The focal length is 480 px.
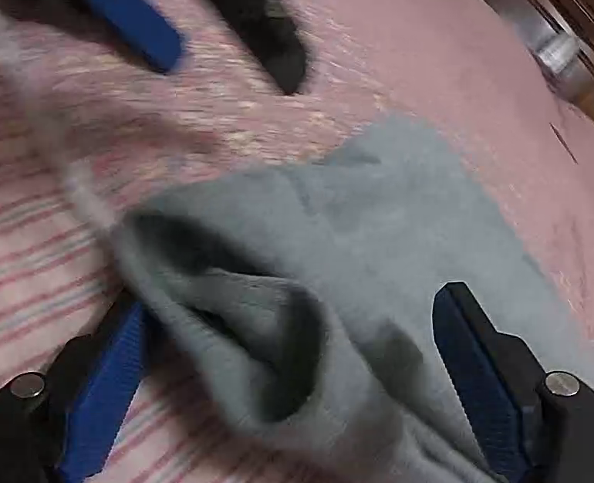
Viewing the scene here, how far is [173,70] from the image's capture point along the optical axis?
203 mm

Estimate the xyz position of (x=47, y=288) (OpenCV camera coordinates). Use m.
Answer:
(-0.071, 0.016, 0.124)

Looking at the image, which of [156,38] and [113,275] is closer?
[113,275]

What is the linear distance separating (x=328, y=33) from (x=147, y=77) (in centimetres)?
19.5

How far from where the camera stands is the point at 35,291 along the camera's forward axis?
12.1 cm

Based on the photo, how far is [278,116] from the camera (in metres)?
0.242

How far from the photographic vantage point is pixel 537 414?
78 mm

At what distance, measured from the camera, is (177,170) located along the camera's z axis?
0.179 metres

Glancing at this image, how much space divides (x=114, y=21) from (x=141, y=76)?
29 millimetres

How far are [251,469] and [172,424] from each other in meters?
0.028

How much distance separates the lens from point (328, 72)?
0.304 metres

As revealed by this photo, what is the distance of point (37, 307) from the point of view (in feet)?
0.393

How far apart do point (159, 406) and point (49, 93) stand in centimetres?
11.6

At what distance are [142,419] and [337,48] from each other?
0.970 feet

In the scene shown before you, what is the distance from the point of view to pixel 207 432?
132mm

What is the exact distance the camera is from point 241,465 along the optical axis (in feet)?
0.435

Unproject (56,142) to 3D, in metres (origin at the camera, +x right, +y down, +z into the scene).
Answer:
(-0.083, -0.032, 0.148)

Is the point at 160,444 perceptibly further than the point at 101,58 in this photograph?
No

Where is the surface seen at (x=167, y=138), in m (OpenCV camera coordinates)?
(-0.052, -0.040, 0.184)

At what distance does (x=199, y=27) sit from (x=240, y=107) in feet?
0.188
